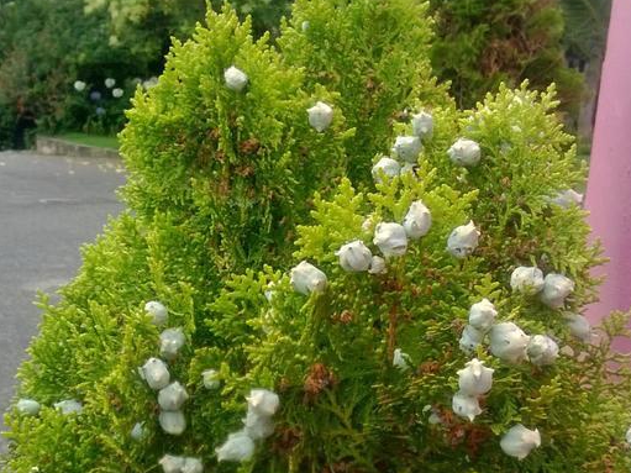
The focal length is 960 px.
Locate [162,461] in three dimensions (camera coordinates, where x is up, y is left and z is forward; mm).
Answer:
(-365, 249, 1548)

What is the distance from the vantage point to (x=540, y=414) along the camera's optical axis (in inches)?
60.0

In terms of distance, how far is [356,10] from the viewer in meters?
2.04

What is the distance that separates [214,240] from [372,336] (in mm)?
433

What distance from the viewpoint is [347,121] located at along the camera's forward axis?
2019mm

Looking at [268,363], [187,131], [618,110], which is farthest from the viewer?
[618,110]

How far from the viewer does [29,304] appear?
7828mm

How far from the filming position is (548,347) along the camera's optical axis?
1.51m

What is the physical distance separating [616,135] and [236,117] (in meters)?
2.57

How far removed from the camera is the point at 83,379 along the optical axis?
1.73m

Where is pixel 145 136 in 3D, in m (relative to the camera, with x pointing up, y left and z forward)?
(0.18, 0.31, 1.75)

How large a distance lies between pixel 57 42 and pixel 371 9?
2501 centimetres

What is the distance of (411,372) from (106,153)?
71.5 ft

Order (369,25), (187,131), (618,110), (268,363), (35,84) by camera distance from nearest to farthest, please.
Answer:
1. (268,363)
2. (187,131)
3. (369,25)
4. (618,110)
5. (35,84)

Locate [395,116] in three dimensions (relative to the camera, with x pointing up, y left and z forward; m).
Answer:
(0.25, -0.17, 2.05)

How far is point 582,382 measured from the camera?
173 cm

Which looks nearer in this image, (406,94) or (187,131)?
(187,131)

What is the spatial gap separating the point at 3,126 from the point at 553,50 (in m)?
23.6

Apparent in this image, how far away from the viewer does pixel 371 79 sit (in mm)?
2039

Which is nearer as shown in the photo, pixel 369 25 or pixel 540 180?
pixel 540 180

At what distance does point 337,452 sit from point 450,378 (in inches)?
8.2

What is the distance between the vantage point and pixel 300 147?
1.81m
